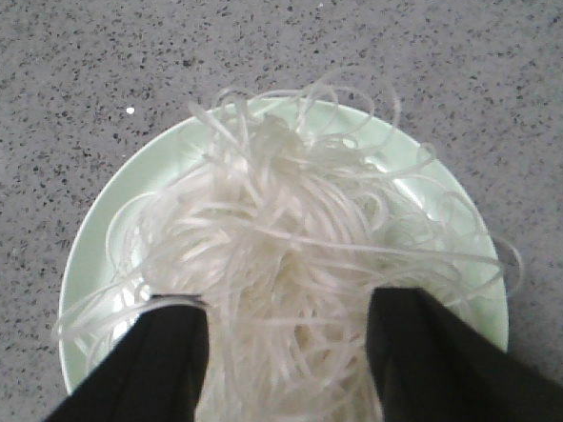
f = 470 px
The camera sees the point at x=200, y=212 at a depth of 7.3 inches.
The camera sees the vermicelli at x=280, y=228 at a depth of 6.8 inches.
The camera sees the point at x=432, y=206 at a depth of 8.3 inches.
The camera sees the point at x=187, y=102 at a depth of 9.6 inches.
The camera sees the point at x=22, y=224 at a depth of 9.0 inches.
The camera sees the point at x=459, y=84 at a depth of 9.5 inches.
